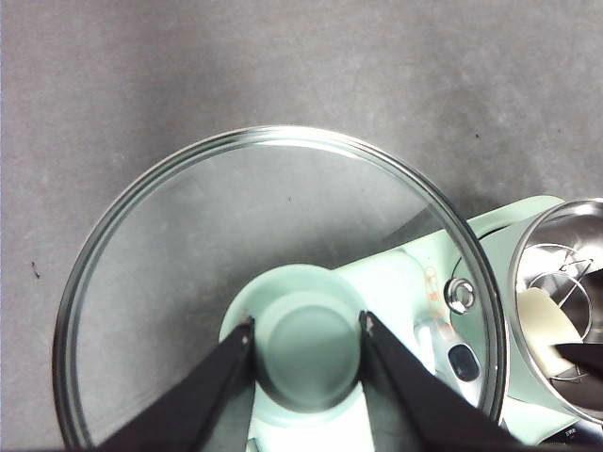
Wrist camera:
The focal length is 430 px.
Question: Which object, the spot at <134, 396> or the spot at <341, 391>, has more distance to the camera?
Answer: the spot at <134, 396>

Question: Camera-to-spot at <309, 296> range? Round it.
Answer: 11 cm

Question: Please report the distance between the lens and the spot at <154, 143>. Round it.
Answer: 42 cm

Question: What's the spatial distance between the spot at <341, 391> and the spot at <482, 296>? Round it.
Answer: 8 cm

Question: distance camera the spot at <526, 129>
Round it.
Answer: 49 cm

